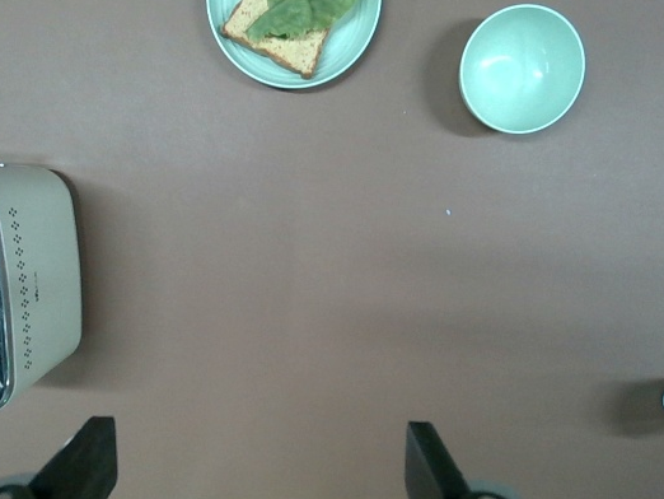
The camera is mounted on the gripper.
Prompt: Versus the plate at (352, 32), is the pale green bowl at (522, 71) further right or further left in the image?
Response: right

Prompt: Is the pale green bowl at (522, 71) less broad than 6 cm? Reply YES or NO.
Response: NO

